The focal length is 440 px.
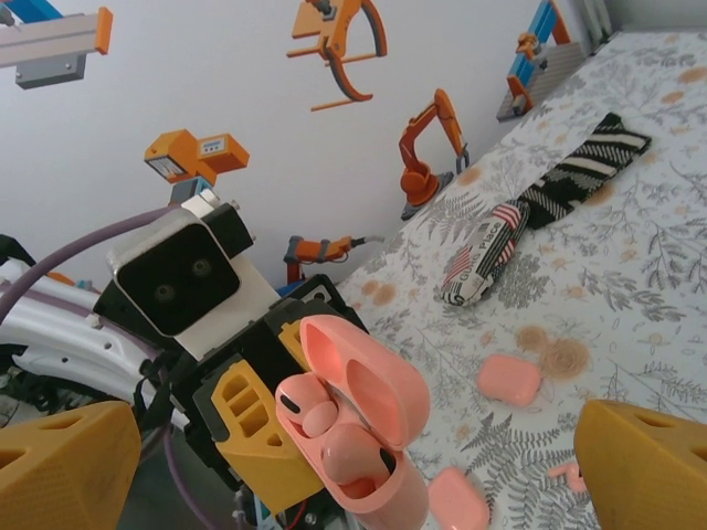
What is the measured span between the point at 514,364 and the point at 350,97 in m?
0.477

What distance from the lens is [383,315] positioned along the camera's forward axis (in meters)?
0.624

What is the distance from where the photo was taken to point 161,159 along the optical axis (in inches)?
25.25

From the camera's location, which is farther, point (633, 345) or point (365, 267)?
point (365, 267)

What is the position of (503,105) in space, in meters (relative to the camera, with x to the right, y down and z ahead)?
(0.267, -0.285, 0.778)

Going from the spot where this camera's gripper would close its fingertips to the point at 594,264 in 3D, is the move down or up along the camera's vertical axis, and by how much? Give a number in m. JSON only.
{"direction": "up", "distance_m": 0.034}

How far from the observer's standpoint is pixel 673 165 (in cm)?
47.7

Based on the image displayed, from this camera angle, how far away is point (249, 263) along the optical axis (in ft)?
0.697

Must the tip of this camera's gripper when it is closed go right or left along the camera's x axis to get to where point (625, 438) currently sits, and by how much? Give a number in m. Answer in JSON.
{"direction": "right", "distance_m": 0.049}

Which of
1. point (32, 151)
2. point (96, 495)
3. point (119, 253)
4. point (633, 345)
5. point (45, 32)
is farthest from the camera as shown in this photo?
point (32, 151)

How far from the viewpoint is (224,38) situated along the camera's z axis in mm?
597

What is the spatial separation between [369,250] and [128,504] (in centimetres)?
60.1

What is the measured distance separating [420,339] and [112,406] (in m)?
0.485

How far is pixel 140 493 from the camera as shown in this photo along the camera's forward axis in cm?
72.2

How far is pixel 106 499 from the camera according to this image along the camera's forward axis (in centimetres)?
8.3

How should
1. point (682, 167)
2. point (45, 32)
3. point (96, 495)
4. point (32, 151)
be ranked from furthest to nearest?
point (32, 151)
point (45, 32)
point (682, 167)
point (96, 495)

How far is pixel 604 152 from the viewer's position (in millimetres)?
531

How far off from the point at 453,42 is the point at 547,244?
1.273ft

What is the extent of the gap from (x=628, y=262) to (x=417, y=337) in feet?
0.818

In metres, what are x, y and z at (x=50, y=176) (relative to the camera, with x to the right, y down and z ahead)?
(-0.428, -0.124, 0.606)

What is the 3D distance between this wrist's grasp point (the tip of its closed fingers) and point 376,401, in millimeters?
24

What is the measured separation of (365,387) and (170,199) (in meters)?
0.635

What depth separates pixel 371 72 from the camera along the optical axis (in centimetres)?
68.1

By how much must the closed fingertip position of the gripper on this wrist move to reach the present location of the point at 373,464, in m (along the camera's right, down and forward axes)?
(0.004, 0.017, 0.017)

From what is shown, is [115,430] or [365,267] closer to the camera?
[115,430]

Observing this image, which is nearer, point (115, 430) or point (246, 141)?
point (115, 430)

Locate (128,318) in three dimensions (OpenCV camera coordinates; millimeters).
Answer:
(-135, 32, 258)
